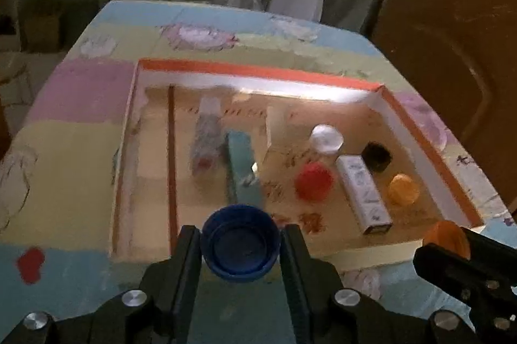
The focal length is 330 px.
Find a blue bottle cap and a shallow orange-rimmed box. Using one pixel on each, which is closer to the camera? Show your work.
Blue bottle cap: pixel (241, 240), depth ≈ 12.6 cm
Shallow orange-rimmed box: pixel (157, 191), depth ≈ 23.9 cm
Depths: 12.6 < 23.9
Closer: blue bottle cap
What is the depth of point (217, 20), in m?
0.546
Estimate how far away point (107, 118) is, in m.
0.290
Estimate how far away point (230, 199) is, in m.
0.247
